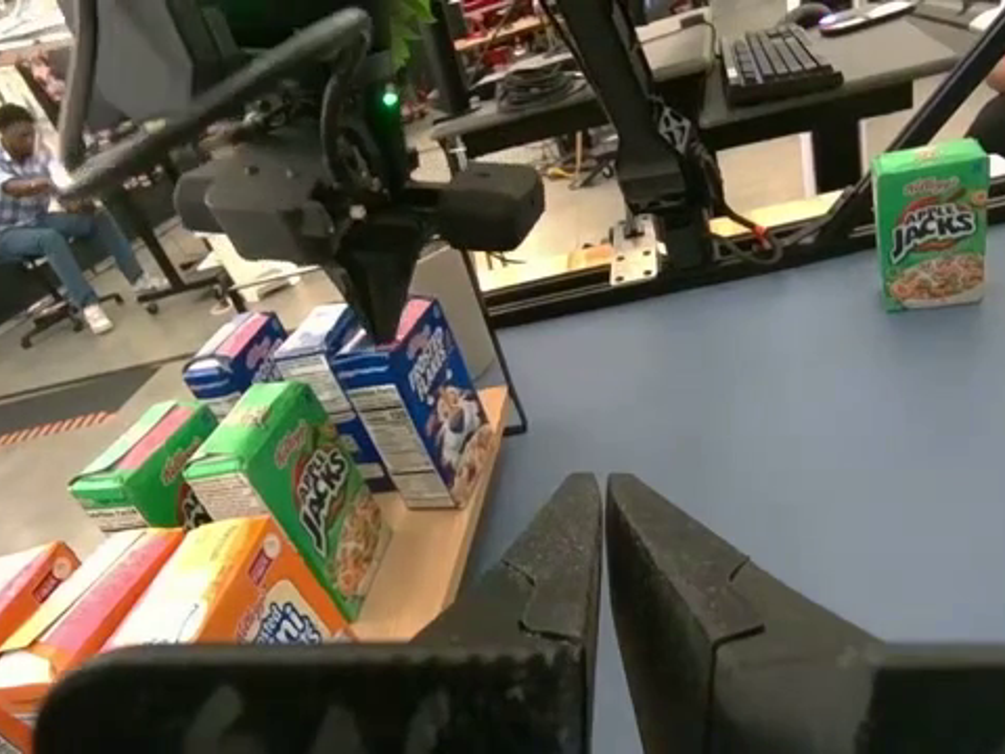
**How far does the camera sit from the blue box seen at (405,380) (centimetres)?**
40.4 centimetres

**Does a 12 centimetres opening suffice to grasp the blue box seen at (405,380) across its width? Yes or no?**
Yes

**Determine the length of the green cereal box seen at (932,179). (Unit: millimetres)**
126 millimetres

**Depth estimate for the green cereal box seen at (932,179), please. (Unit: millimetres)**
496 millimetres

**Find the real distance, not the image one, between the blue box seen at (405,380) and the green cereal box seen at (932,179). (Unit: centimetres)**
40.9 centimetres

